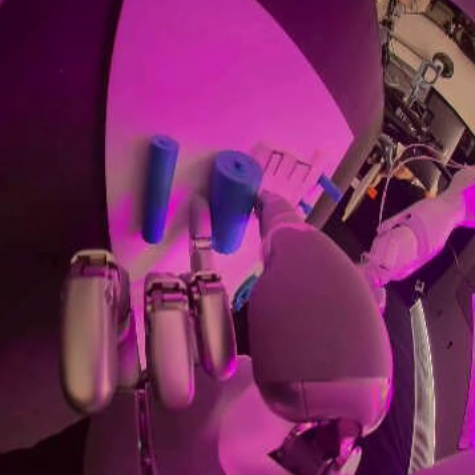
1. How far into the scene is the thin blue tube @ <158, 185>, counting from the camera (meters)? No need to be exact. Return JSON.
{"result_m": 0.08}
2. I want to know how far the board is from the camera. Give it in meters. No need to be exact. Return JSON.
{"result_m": 0.07}
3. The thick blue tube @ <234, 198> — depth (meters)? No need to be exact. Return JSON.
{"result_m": 0.11}
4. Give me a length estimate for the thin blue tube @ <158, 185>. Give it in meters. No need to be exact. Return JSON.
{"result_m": 0.05}
